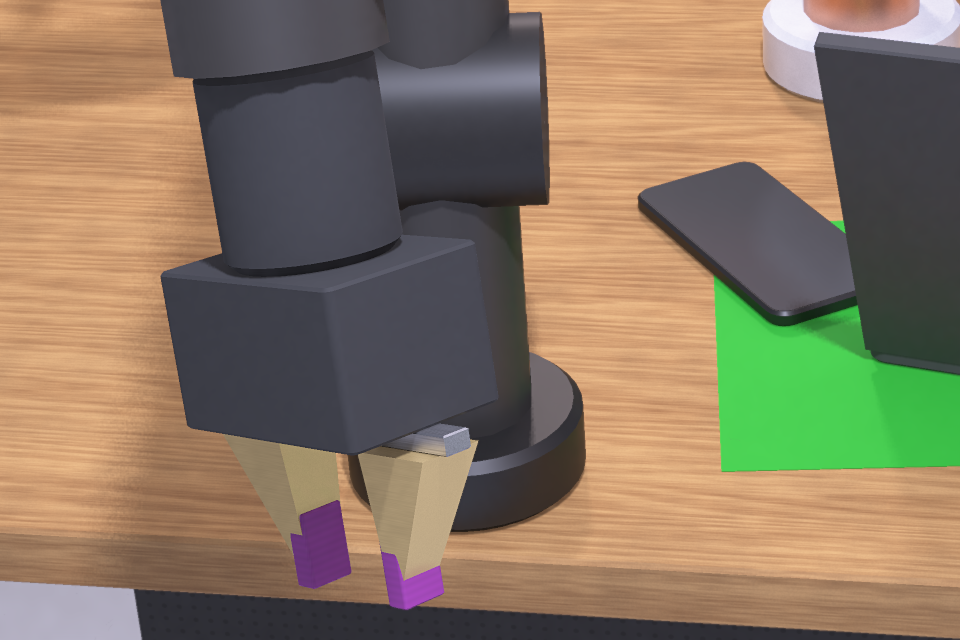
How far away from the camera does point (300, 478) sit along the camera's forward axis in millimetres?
785

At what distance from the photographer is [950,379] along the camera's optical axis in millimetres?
1228

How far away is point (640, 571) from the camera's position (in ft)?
3.691

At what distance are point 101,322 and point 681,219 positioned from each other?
0.950 feet

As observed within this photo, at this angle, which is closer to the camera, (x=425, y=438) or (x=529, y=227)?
(x=425, y=438)

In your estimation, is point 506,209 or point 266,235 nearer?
point 266,235

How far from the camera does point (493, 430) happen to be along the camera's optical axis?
115.0 cm

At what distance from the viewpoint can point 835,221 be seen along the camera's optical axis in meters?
1.359

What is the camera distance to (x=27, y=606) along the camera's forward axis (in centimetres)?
258.9

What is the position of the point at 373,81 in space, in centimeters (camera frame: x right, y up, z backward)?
(-2.9, 6.5, -74.2)

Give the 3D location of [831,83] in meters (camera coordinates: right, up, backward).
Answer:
(0.141, 0.095, -1.097)

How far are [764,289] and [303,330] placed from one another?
592mm

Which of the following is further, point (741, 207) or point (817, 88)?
point (817, 88)

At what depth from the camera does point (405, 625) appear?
231.5 cm

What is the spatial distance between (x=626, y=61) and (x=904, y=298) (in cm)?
37.5

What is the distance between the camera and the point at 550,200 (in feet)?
4.586

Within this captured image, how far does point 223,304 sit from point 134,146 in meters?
0.745

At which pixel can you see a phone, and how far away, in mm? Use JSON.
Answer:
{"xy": [757, 241], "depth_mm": 1330}
